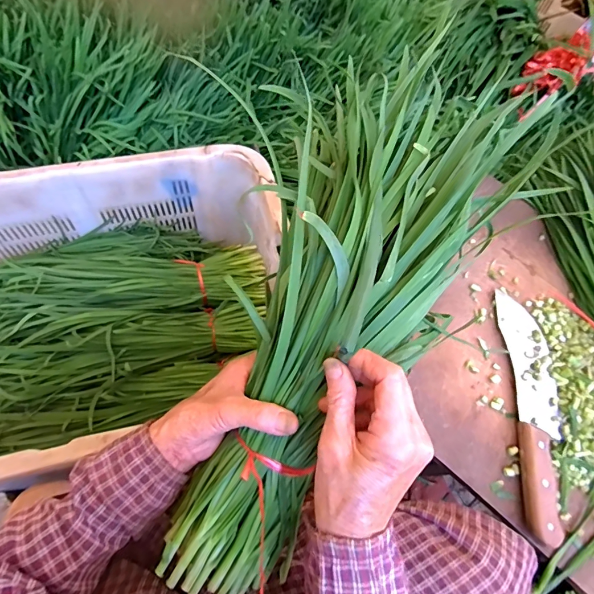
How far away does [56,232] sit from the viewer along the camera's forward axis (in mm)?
704

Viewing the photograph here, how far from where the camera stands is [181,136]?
736mm

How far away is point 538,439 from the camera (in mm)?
442

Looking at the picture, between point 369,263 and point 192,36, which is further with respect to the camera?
point 192,36

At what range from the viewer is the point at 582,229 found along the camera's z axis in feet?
1.834

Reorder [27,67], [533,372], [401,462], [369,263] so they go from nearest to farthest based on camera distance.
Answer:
1. [401,462]
2. [369,263]
3. [533,372]
4. [27,67]

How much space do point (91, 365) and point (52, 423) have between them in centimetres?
9.5

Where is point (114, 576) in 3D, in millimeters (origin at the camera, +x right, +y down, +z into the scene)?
(-170, 261, 349)

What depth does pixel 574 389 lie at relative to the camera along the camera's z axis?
1.566 feet

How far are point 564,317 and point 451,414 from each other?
22.1cm

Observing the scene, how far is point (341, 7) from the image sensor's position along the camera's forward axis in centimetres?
80.7

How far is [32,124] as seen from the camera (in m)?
0.710

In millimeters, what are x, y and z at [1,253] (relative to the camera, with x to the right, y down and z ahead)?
(-569, -85, 711)

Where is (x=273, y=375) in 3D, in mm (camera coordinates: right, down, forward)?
(-19, 61, 296)

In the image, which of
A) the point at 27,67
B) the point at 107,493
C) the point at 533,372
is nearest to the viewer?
the point at 107,493

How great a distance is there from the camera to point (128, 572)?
13.81 inches

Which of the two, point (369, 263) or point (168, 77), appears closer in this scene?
point (369, 263)

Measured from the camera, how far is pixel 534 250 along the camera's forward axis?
0.585 meters

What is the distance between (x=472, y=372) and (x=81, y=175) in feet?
2.178

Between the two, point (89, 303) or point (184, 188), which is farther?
point (184, 188)

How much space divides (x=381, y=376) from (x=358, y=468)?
0.059 metres

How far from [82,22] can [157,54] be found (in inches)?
5.14

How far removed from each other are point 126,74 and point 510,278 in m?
0.723
